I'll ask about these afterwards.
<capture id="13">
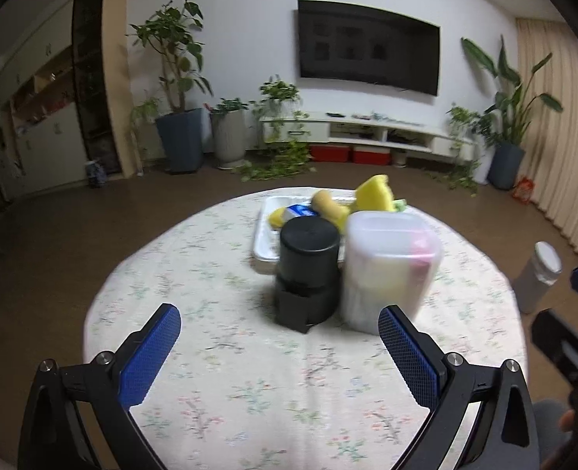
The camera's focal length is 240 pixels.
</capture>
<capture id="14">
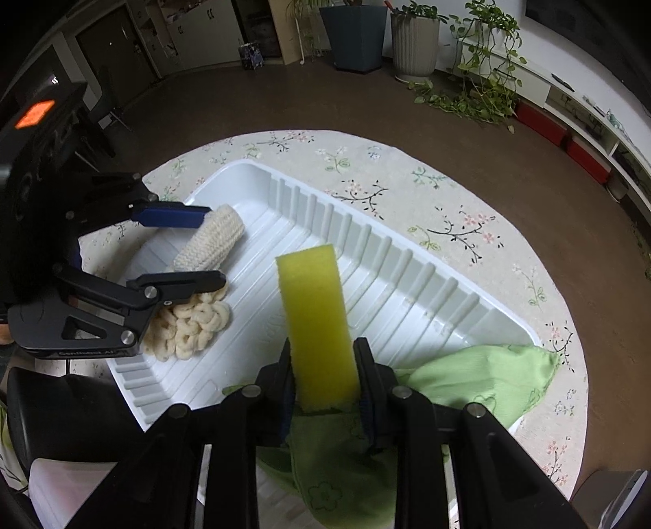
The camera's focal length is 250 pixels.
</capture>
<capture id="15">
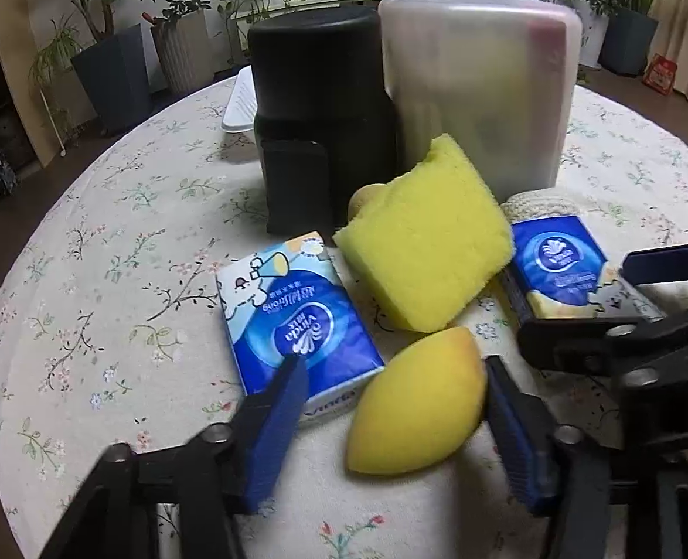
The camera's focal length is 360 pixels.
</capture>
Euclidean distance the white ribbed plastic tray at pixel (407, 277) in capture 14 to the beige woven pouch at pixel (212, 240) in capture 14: 12.5 centimeters
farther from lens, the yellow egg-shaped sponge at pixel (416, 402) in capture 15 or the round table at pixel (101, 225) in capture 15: the round table
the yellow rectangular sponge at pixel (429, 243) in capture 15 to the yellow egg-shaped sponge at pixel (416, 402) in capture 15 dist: 6.1 centimeters
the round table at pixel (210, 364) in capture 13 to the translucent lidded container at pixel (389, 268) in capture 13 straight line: 22.0 centimeters
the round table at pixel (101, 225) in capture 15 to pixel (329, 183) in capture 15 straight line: 20.0 centimeters
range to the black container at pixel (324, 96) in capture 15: 15.3 centimeters
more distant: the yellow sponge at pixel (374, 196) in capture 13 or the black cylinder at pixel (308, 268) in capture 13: the yellow sponge
